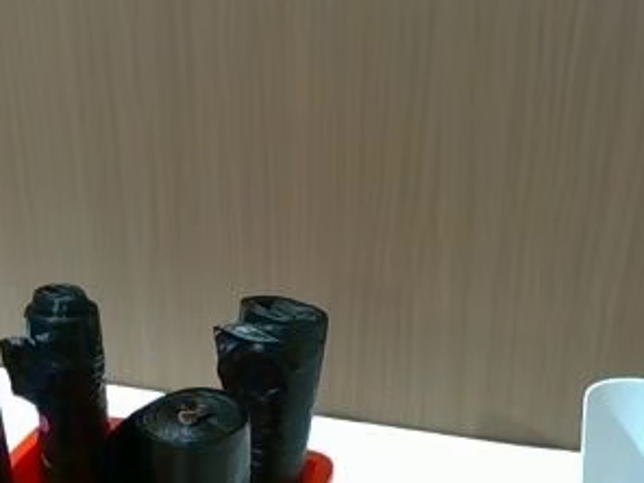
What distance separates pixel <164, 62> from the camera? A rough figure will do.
Approximately 60 centimeters.
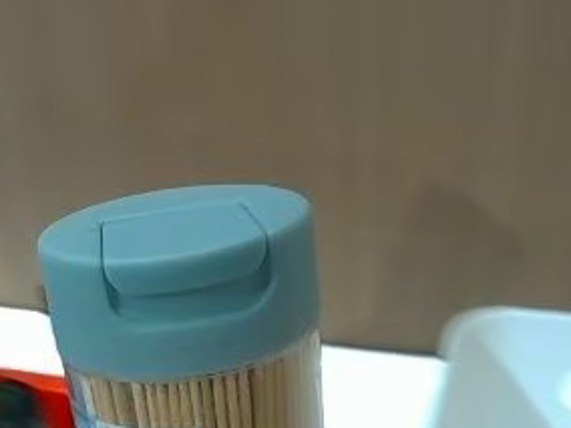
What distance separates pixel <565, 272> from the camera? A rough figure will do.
Approximately 52 centimeters.
